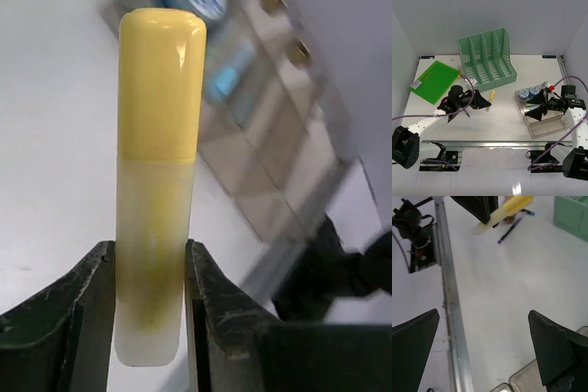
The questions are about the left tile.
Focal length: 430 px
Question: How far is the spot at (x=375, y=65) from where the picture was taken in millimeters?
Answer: 706 millimetres

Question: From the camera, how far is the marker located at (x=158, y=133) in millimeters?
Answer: 121 millimetres

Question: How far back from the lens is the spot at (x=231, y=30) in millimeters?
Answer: 537 millimetres

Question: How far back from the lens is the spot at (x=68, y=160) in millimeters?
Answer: 326 millimetres

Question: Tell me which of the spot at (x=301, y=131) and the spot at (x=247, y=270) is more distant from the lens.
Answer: The spot at (x=301, y=131)

